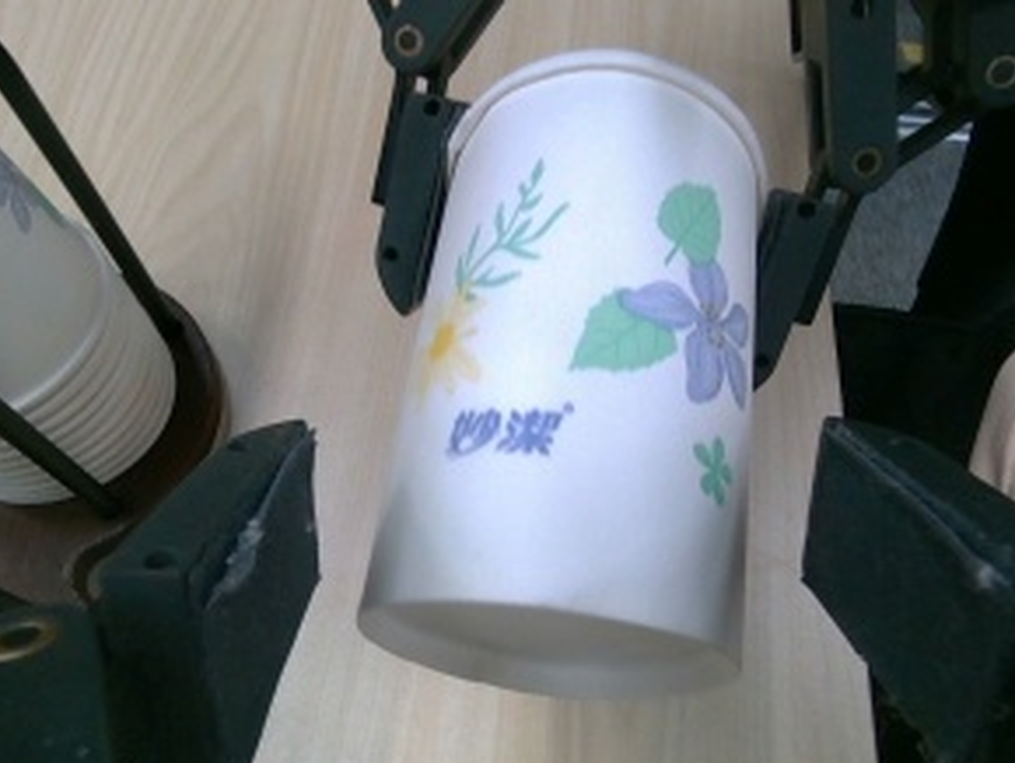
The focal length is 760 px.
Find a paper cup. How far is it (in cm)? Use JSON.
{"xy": [586, 376], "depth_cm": 9.6}
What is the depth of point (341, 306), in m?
0.278
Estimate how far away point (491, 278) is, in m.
0.107
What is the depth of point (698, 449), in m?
0.097
